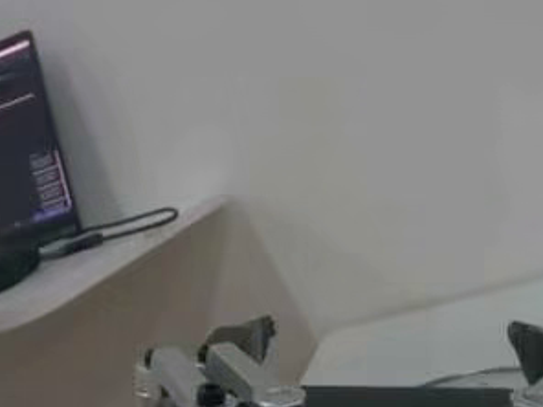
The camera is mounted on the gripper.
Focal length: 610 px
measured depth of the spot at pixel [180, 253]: 789 millimetres
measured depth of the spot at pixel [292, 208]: 728 millimetres
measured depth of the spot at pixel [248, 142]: 727 millimetres
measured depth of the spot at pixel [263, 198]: 737 millimetres
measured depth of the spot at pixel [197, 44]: 721 millimetres
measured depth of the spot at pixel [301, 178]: 716 millimetres
